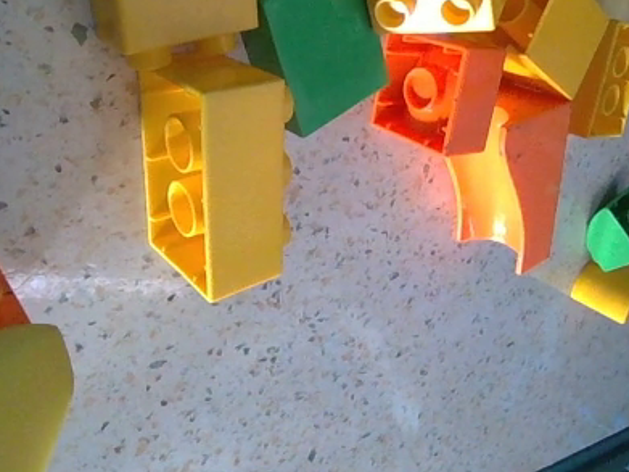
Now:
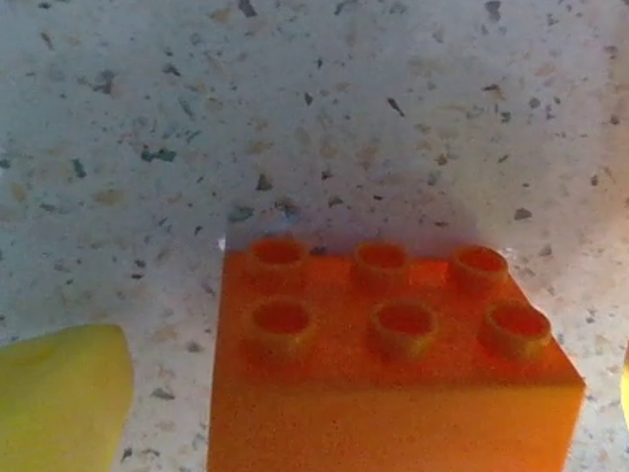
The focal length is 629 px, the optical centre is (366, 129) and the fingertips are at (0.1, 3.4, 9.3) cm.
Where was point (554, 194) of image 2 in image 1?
[24, 185]
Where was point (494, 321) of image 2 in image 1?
out of view
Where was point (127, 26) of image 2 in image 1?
out of view
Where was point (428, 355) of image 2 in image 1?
out of view
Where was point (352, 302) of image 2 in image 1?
out of view
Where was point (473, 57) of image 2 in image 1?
out of view
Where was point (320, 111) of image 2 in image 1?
out of view
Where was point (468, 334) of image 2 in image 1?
out of view
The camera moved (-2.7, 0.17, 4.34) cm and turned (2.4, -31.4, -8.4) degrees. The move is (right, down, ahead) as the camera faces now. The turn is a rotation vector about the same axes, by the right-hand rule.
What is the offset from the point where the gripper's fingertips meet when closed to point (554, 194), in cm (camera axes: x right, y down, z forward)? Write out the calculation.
In image 1: (24, 185)
Lens distortion: small
Corrected for the turn = (24, 185) rotated by (-2.4, 31.4, 8.4) degrees = (390, 183)
Parallax in x = 390 - 554 = -164 px
Pixels from centre = 390 - 366 = 24 px
Depth = (focal length * move right - pixels from centre * move ahead) / parallax = (629 * (-2.7) - 24 * 4.34) / (-164) = (-1698.3 - 104.16) / (-164) = -1802.46 / (-164) = 11.0 cm
Right of the camera = (x - centre x) * depth / focal length = (554 - 366) * 11.0 / 629 = 3.3 cm
Down from the camera = (y - centre y) * depth / focal length = (194 - 129) * 11.0 / 629 = 1.1 cm
Offset = (right, down, depth) - fingertips = (3.3, 1.1, 11.0) - (0.1, 3.4, 9.3) = (3.2, -2.3, 1.7) cm
If I closed now, would that point be between the fingertips? no
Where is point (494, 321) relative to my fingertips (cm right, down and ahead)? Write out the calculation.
In image 1: out of view, so can't triangulate
Estimated depth: about 8.4 cm
Right of the camera = (x - centre x) * depth / focal length = (494 - 366) * 8.4 / 629 = 1.7 cm
Down from the camera = (y - centre y) * depth / focal length = (321 - 129) * 8.4 / 629 = 2.6 cm
Offset = (right, down, depth) - fingertips = (1.7, 2.6, 8.4) - (0.1, 3.4, 9.3) = (1.6, -0.8, -0.9) cm
If I closed now, would that point be between the fingertips? maybe
